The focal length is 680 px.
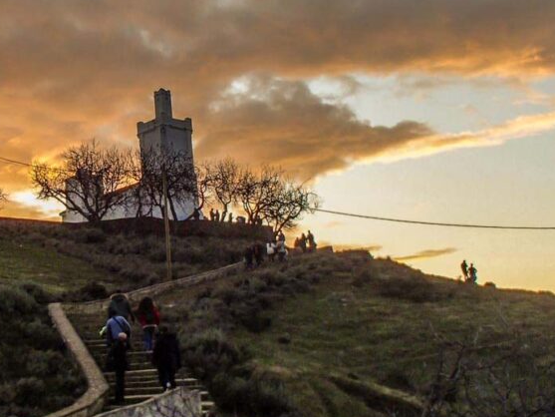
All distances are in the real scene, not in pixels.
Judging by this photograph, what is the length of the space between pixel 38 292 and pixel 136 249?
21.5 metres

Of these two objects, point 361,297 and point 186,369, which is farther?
point 361,297

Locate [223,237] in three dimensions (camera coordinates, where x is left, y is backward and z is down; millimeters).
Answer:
(4859, -60432, 2635)

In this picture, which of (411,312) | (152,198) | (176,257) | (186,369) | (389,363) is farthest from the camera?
(152,198)

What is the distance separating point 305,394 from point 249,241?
43.2 metres

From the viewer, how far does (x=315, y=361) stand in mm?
22421

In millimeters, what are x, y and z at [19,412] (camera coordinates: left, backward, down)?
(5400, -13658, 4284)

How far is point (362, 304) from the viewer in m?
31.4

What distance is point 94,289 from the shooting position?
93.6 ft

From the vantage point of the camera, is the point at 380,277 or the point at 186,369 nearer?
the point at 186,369

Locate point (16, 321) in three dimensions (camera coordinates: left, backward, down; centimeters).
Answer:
(874, -2185, 381)

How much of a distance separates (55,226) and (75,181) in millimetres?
5662

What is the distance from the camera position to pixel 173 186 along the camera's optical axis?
59.6 m

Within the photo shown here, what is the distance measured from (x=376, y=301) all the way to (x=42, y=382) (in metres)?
19.5

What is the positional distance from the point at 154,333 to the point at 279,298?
56.4 feet

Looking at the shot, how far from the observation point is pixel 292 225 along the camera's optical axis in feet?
224

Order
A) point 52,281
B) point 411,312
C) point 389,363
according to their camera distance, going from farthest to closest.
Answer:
point 52,281
point 411,312
point 389,363

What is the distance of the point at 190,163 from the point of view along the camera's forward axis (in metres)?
63.1

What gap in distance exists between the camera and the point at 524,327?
27956 millimetres

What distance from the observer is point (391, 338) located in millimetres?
25906

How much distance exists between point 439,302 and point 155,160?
116ft

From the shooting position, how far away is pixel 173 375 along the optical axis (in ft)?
43.2

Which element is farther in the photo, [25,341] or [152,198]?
[152,198]
